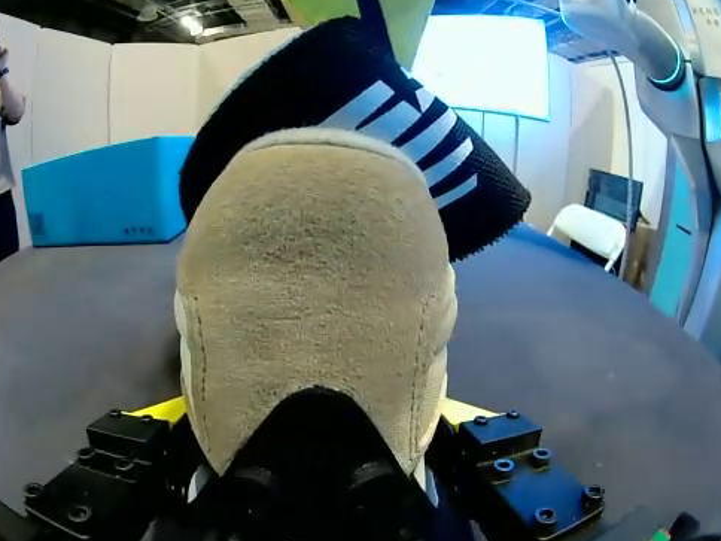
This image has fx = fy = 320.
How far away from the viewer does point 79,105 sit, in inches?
53.5 in
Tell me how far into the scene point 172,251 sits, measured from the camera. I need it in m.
0.327 m
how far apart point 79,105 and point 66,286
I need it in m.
2.402 m
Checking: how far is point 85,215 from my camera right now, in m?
0.312 m
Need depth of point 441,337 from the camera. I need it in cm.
7.8 cm
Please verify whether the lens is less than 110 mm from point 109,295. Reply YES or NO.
NO
